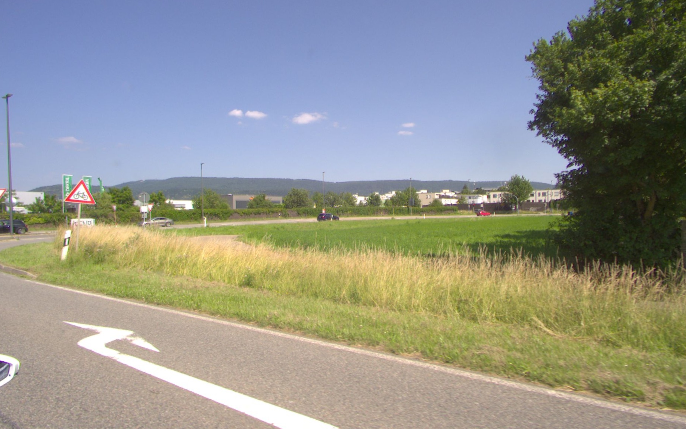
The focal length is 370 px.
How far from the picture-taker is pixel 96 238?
14704 millimetres

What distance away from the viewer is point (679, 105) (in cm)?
731

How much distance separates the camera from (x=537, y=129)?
11.3 m

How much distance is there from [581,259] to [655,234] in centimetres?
202

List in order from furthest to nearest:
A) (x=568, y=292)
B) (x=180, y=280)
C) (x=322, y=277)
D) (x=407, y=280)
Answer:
(x=180, y=280), (x=322, y=277), (x=407, y=280), (x=568, y=292)

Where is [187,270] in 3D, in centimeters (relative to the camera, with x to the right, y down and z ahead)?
(-420, 145, 989)

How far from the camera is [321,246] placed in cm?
1986

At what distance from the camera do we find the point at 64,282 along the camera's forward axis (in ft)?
28.5

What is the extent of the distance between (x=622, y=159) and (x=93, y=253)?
1480cm

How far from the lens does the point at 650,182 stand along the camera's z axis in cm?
960

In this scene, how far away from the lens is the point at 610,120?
7976 mm

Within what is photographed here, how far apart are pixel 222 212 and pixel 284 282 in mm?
64360

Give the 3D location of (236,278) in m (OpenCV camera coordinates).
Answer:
(-2.63, 1.53, 9.02)

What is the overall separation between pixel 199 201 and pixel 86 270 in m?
59.9

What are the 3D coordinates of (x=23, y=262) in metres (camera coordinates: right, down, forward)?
(-9.98, 1.43, 11.44)

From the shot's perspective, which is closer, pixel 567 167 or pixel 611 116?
pixel 611 116

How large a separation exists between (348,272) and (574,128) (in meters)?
6.53

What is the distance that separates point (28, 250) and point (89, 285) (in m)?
11.1

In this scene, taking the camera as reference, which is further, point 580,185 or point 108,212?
point 108,212

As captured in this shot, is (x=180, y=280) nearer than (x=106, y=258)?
Yes

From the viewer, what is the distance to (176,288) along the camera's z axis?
25.9 feet

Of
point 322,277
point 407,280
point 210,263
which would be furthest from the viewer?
point 210,263

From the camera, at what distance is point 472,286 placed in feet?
24.4
